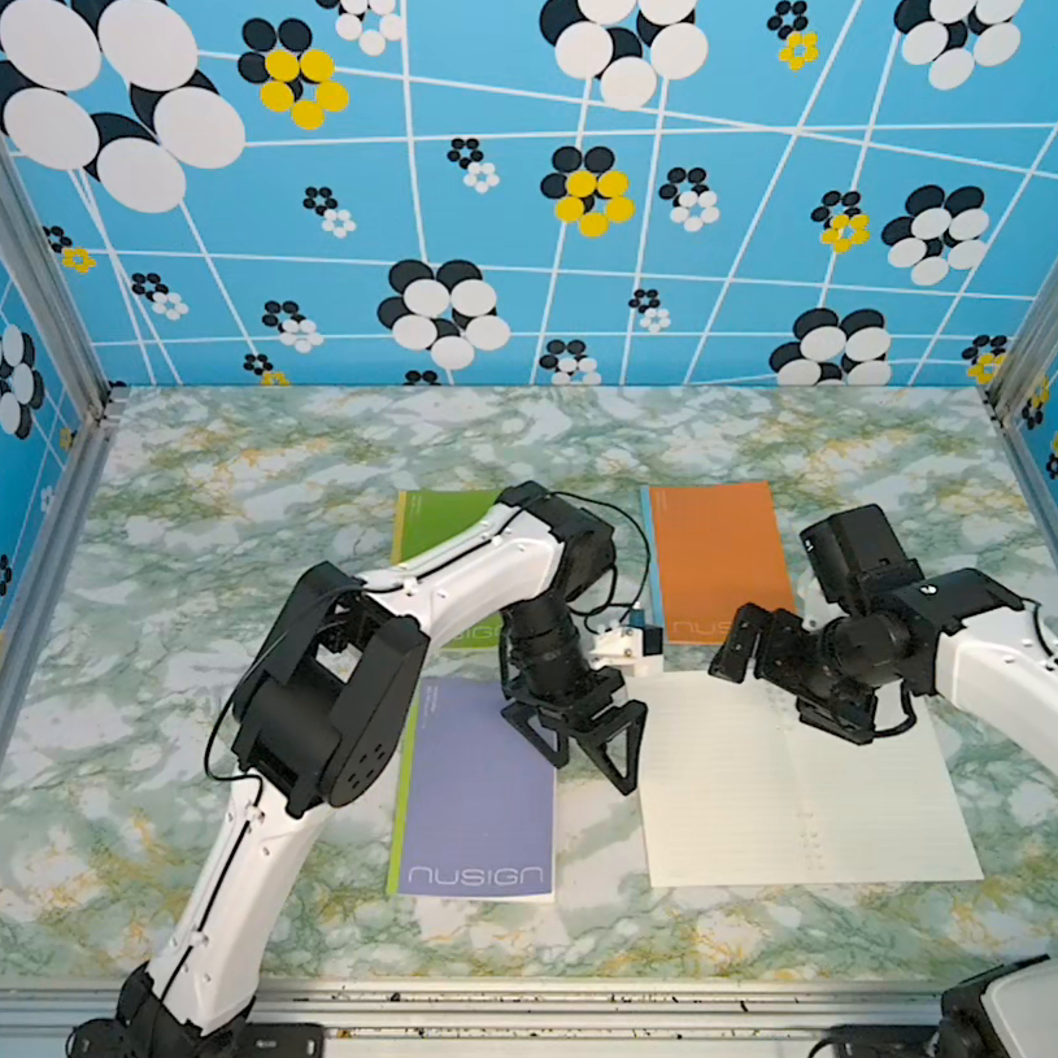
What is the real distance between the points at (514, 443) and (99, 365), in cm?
55.0
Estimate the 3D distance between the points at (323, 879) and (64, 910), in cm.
22.7
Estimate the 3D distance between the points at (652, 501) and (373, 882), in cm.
51.5
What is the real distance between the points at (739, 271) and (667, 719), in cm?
55.0
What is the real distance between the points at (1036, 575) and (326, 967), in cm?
84.0
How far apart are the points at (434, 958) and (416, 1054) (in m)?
0.072
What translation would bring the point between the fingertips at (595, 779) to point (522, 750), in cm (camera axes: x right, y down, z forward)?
-6.4, -1.7, 3.1
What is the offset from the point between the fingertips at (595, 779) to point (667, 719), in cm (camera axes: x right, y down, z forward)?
6.8, -5.0, 1.5
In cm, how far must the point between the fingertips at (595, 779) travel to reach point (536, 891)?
10.7
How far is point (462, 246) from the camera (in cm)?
111.0
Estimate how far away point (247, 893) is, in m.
0.611
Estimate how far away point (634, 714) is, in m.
0.794
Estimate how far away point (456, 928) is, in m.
0.827
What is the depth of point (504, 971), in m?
0.808
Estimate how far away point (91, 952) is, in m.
0.817
